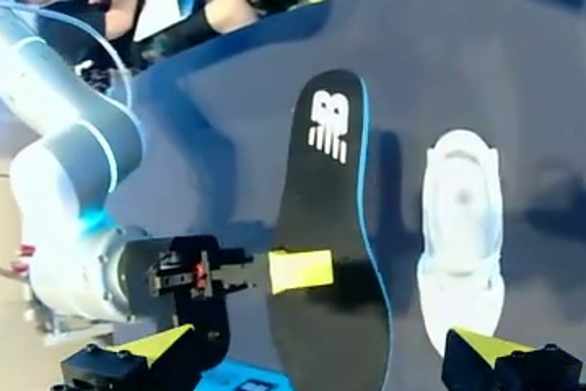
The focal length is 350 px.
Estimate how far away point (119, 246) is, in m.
0.27
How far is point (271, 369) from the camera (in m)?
0.56
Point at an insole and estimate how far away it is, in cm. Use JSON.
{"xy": [331, 230], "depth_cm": 22.8}
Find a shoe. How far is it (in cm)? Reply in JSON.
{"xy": [461, 230], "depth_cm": 34.8}
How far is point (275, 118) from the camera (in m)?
0.56
